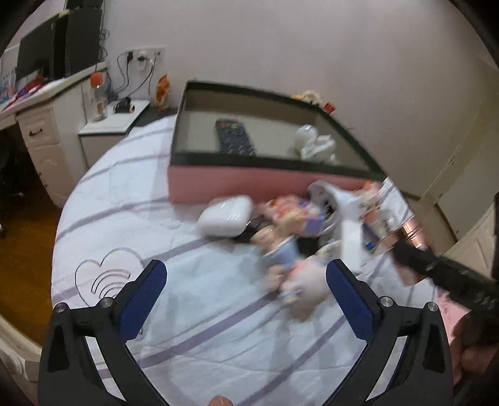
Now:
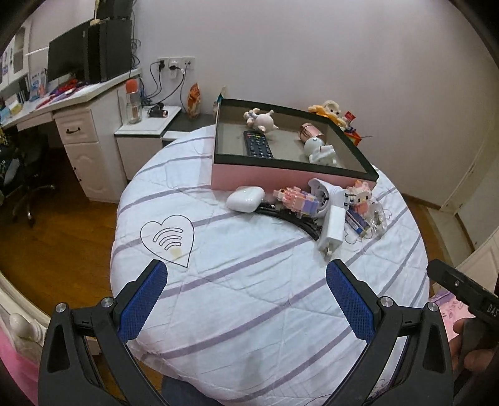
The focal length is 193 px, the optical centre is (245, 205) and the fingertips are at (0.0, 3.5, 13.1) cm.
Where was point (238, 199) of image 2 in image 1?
[216, 217]
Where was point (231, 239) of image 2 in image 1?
[204, 284]
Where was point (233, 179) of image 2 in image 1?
[202, 187]
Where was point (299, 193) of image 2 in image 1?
[297, 204]
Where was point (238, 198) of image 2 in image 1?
[216, 216]
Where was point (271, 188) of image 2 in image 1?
[258, 199]
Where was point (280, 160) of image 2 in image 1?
[264, 158]
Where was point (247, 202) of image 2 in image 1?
[230, 221]
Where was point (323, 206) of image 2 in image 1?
[328, 220]
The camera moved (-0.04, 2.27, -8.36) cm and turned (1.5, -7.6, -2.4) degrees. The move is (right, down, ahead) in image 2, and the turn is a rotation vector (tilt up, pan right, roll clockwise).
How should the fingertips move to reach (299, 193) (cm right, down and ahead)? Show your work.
Match in image 1: (297, 204)
Lens distortion: small
Corrected for the turn = (297, 204) rotated by (-1.5, 7.6, 2.4) degrees = (326, 212)
Disparity in x = 326 - 299 = 27 px
Pixels from centre = 326 - 245 = 81 px
Depth = (focal length · move right - pixels from centre · move ahead) / disparity = (193 · (-0.04) - 81 · (-8.36)) / 27 = (-7.72 - (-677.16)) / 27 = 669.44 / 27 = 24.8 cm
Right of the camera ≈ 7.2 cm
Down from the camera ≈ -1.6 cm
From the fingertips = (right, down, depth) - fingertips = (7.2, -1.6, 24.8) - (0.0, 3.5, 13.1) = (7.2, -5.1, 11.7) cm
Between the fingers? no
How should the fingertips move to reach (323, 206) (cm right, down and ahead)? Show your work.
Match in image 1: (328, 220)
Lens distortion: small
Corrected for the turn = (328, 220) rotated by (-1.5, 7.6, 2.4) degrees = (360, 231)
Disparity in x = 360 - 323 = 37 px
Pixels from centre = 360 - 245 = 115 px
Depth = (focal length · move right - pixels from centre · move ahead) / disparity = (193 · (-0.04) - 115 · (-8.36)) / 37 = (-7.72 - (-961.4)) / 37 = 953.68 / 37 = 25.8 cm
Right of the camera ≈ 11.2 cm
Down from the camera ≈ 0.1 cm
From the fingertips = (right, down, depth) - fingertips = (11.2, 0.1, 25.8) - (0.0, 3.5, 13.1) = (11.2, -3.4, 12.7) cm
Between the fingers? no
